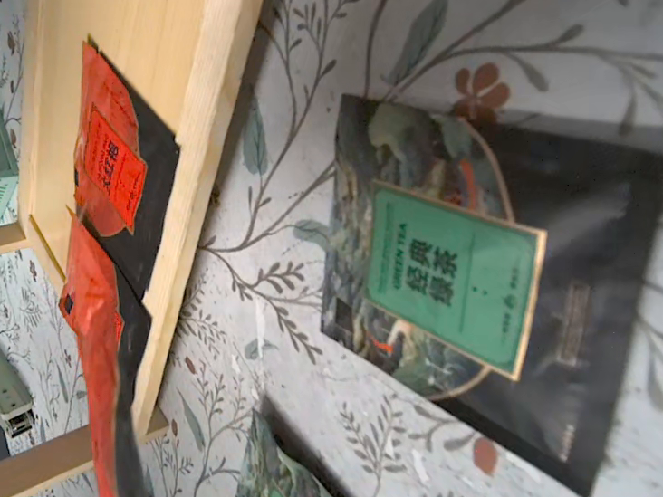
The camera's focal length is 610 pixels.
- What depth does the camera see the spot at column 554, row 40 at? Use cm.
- roughly 15.5 cm
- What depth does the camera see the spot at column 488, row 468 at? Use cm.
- roughly 19.6 cm
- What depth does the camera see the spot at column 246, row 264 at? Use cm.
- roughly 25.5 cm
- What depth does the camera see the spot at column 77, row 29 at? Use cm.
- roughly 27.2 cm
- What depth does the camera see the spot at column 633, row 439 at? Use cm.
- roughly 16.6 cm
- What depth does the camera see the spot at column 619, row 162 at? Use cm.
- roughly 14.9 cm
